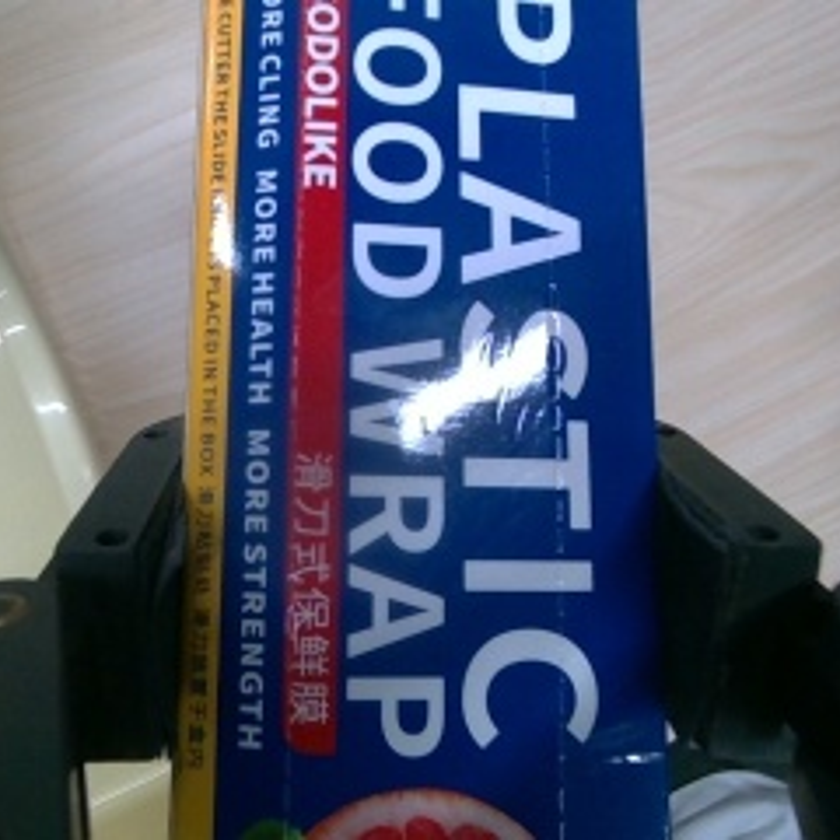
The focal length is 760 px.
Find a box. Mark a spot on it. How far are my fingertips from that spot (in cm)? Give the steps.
Where the fingertips would meet: at (394, 470), depth: about 11.4 cm
Box: at (418, 691), depth: about 8.1 cm
Forward = object depth - fingertip depth = 8.1 - 11.4 = -3.3 cm
Right of the fingertips: about 0.0 cm
Down from the fingertips: about 2.1 cm
Straight-line distance = sqrt(forward^2 + right^2 + down^2) = sqrt((-3.3)^2 + 0.0^2 + 2.1^2) = 3.9 cm
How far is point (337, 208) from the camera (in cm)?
9.0
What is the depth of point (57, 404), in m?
0.19
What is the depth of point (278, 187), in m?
0.09
